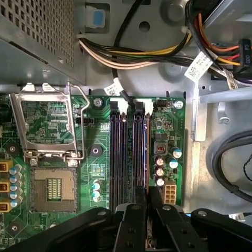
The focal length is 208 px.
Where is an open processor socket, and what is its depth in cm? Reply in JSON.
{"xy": [54, 189], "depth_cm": 18.8}
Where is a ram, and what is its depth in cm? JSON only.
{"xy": [147, 152], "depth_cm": 17.3}
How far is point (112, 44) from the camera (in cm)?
18.8
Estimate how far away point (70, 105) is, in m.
0.16
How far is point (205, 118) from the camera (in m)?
0.19
